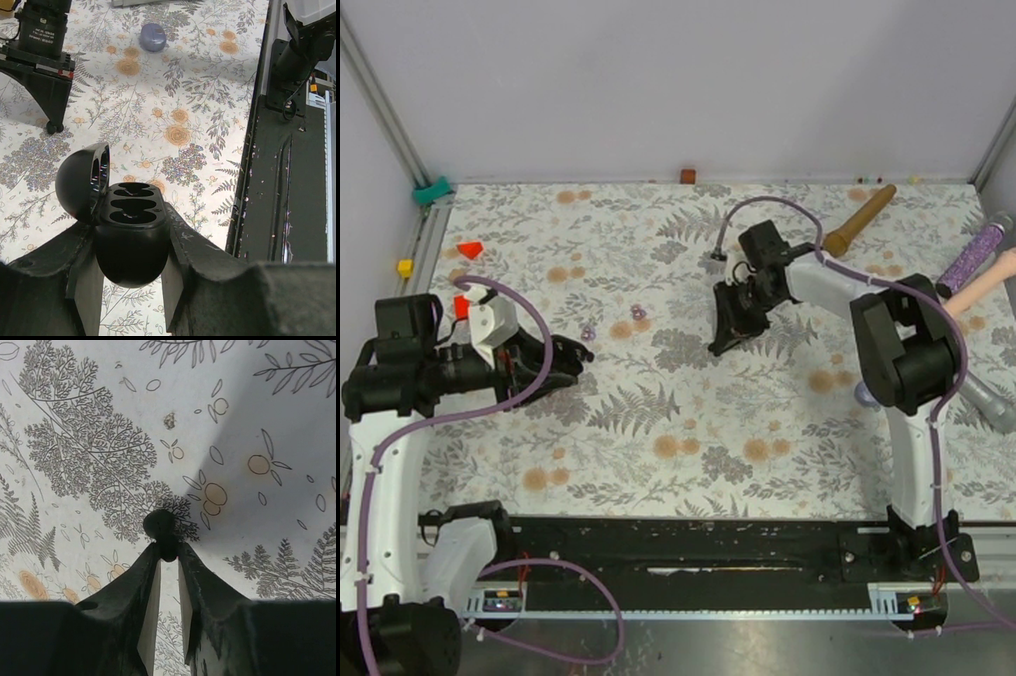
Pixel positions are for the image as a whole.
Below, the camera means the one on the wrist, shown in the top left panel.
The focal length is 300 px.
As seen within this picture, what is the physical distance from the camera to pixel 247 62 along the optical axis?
61.8cm

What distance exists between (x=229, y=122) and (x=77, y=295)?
48.7 centimetres

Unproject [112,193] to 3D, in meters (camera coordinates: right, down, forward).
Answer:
(-0.024, 0.011, 0.127)

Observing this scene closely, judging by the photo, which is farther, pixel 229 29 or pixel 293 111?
pixel 229 29

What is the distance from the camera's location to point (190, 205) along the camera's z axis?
0.436 meters

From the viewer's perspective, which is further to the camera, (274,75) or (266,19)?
(266,19)

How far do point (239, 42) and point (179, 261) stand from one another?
25.62 inches

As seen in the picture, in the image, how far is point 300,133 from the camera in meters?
0.538

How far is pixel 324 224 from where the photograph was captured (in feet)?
1.497

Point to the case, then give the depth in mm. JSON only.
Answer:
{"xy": [132, 242], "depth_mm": 86}

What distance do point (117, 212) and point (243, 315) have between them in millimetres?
69

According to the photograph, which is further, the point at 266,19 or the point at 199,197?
the point at 266,19

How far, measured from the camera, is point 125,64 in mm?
559

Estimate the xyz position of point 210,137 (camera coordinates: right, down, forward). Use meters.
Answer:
(0.069, -0.050, 0.506)

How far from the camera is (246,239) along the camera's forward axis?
425 millimetres

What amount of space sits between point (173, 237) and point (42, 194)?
0.352m

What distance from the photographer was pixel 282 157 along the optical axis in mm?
507

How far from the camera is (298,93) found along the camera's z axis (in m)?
0.579
